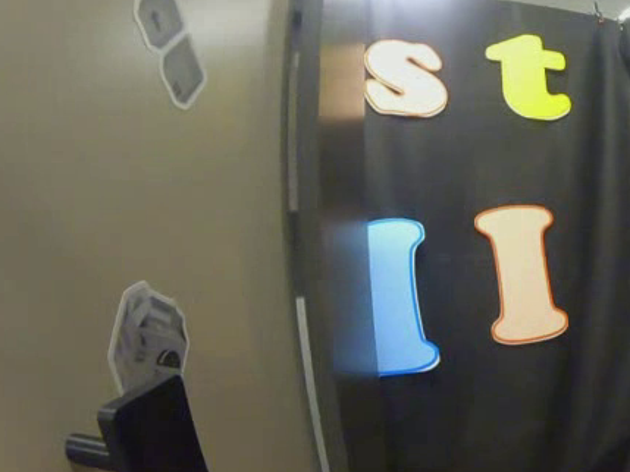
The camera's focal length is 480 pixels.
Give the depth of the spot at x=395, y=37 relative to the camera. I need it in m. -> 0.963 m.
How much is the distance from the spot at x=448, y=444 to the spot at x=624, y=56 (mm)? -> 1156 mm.
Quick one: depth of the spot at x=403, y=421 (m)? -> 0.788 m.
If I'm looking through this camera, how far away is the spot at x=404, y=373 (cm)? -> 75.2 cm.
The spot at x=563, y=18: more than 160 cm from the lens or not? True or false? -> False.
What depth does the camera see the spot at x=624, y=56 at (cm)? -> 95.1 cm.
